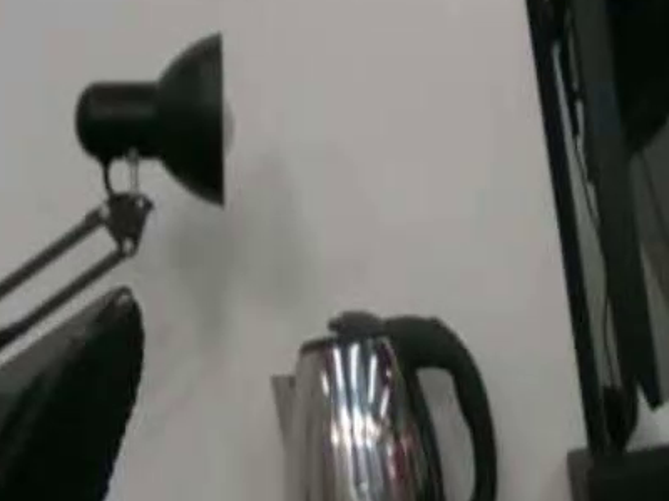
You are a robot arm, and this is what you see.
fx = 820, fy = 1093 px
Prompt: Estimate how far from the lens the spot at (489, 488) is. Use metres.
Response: Approximately 0.795 metres.

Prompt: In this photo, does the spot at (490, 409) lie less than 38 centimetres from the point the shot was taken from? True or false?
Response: false

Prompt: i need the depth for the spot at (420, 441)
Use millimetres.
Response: Roughly 769 millimetres.

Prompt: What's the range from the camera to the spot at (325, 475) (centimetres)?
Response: Its depth is about 74.5 centimetres.

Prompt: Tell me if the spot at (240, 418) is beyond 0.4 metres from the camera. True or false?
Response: true

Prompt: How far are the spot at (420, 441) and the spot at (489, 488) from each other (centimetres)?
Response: Roughly 8.5 centimetres in a straight line.

